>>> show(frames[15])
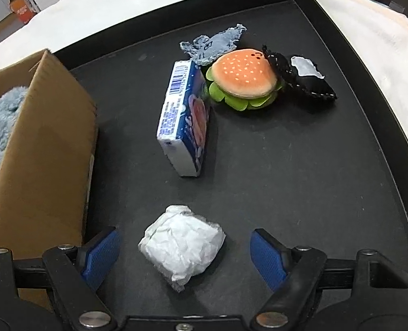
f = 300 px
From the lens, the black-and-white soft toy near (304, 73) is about 20.9 cm away.
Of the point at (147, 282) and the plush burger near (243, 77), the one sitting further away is the plush burger near (243, 77).
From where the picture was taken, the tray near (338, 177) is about 19.2 cm away.
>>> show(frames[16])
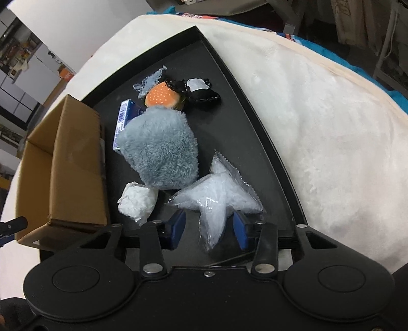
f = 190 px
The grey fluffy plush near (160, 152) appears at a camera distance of 15.3 cm.
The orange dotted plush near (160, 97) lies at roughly 22.7 cm from the camera.
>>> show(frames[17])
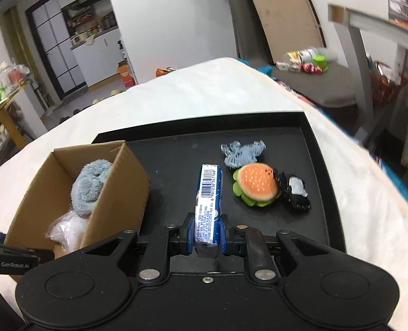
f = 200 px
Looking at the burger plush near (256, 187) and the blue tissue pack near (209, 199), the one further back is the burger plush.
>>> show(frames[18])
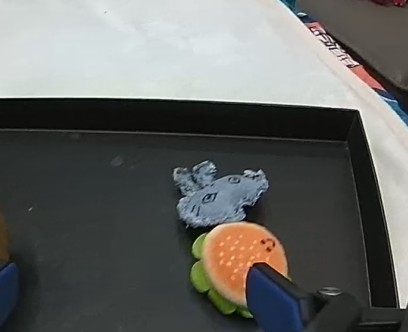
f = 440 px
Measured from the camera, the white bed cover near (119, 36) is 47.7 cm away.
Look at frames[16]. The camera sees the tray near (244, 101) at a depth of 19.6 cm.
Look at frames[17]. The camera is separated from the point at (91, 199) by 20.2 cm.
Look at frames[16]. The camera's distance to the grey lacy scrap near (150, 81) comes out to 25.3 cm.
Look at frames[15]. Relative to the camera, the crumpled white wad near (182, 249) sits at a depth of 13.7 cm.
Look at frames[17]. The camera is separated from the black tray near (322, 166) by 22.3 cm.
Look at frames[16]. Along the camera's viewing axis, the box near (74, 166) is 18.5 cm out.
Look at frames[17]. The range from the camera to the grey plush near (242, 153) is 26.4 cm.
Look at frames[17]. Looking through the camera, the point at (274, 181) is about 22.2 cm away.
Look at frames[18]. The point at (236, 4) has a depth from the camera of 52.3 cm.
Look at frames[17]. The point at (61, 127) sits 58.3 cm from the camera.
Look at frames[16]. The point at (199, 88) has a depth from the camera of 21.6 cm.
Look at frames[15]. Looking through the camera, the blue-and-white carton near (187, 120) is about 19.0 cm away.
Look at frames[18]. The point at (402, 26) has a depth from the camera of 59.0 cm.
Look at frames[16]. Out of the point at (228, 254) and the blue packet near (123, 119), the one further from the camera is the blue packet near (123, 119).
